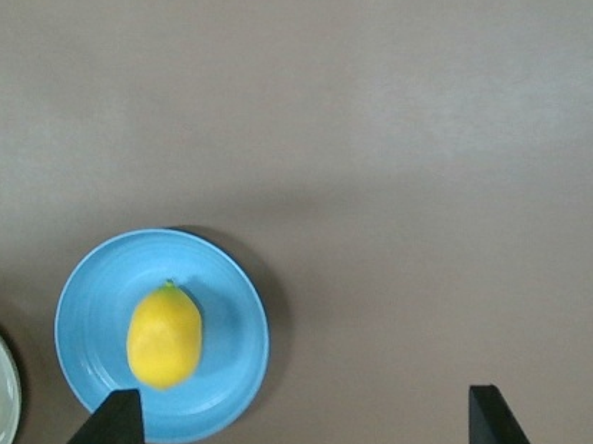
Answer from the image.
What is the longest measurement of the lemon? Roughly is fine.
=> 9 cm
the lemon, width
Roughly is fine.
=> 6 cm
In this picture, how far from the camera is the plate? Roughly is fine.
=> 52 cm
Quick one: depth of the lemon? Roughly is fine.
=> 46 cm
